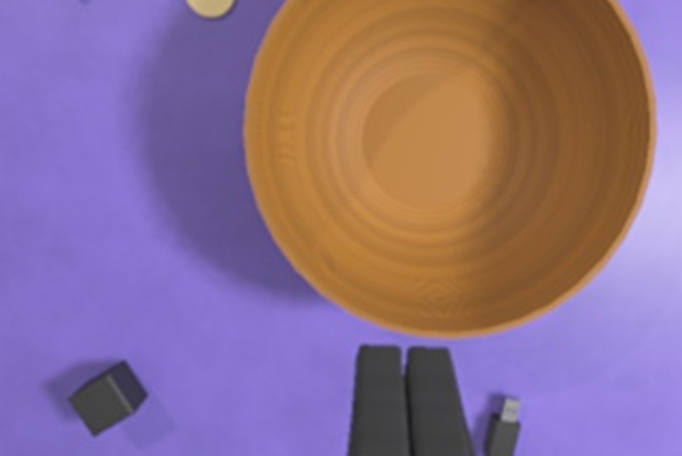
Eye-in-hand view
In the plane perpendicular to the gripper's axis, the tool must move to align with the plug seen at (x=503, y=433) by 6.4 centimeters to the right and 15.5 centimeters down.
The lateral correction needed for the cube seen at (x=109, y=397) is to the left.
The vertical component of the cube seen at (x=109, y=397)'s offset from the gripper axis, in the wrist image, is 11.6 centimeters down.
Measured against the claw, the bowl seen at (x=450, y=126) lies right.
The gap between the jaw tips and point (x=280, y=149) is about 14.5 centimeters.
